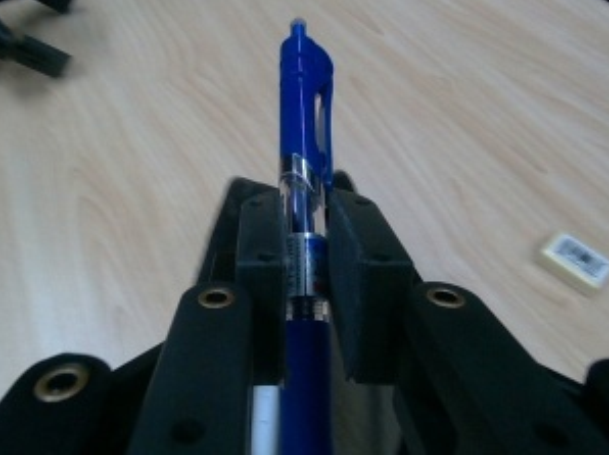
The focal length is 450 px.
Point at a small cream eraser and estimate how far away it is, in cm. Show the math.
Position in the image: (579, 266)
Edges: (564, 281), (587, 245)
Apparent size = √((587 − 564)² + (281 − 245)²) = 43 px
Physical size ≈ 2.4 cm
Depth = focal length × physical size / apparent size = 450 × 2.4 / 43 = 25.1 cm
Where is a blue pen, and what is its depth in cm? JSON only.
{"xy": [301, 400], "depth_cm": 9.0}
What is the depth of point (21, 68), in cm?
38.3
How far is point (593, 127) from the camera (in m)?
0.314
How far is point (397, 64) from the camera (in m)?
0.361
